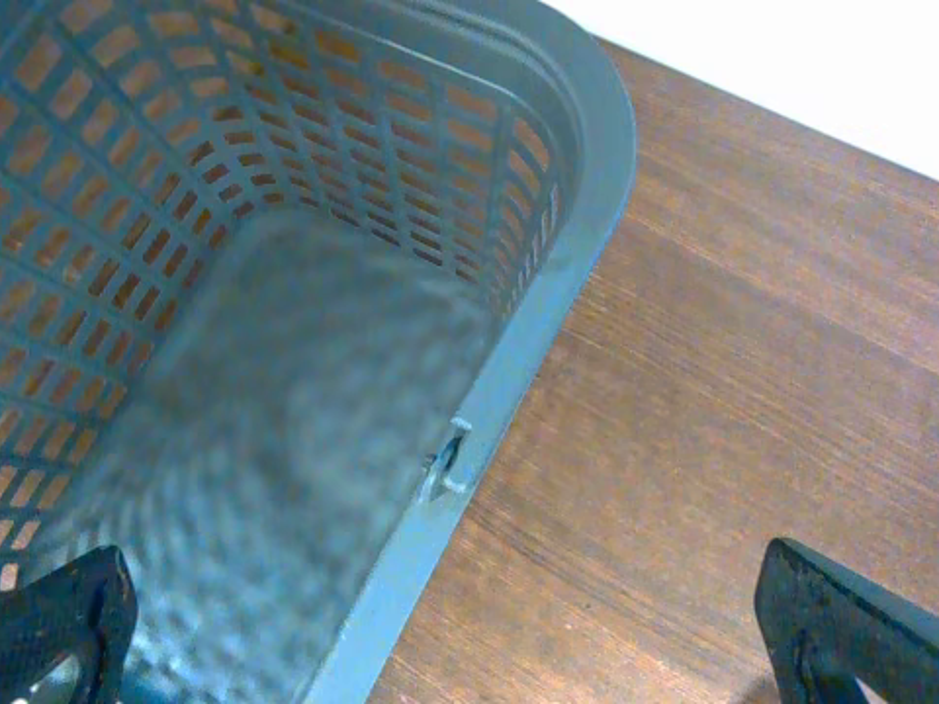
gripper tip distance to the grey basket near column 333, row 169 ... 37 centimetres
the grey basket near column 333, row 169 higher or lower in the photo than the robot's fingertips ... higher
